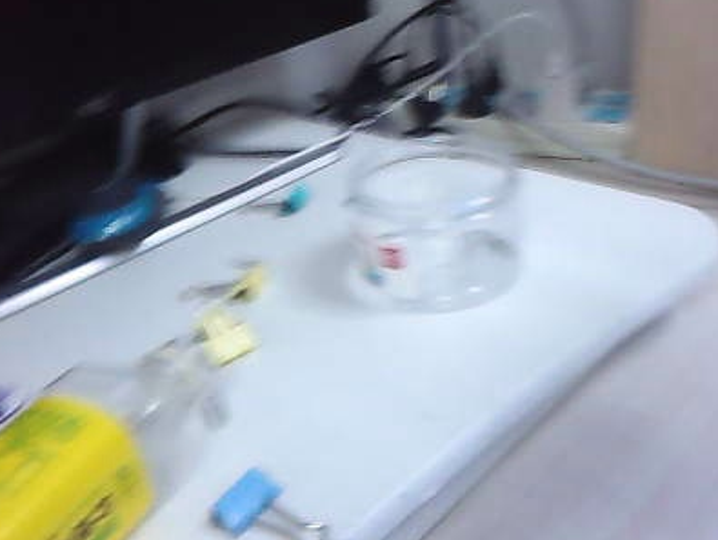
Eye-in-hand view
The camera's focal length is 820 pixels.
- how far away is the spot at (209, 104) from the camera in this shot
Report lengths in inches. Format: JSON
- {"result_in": 29.9}
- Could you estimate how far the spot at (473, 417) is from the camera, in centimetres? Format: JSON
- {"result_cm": 38.0}
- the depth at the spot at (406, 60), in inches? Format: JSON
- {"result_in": 34.2}
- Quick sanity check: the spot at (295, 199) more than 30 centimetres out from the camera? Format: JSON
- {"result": true}
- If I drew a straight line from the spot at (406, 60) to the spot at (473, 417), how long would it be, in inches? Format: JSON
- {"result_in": 22.4}
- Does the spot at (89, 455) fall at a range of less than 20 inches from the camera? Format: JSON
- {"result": true}
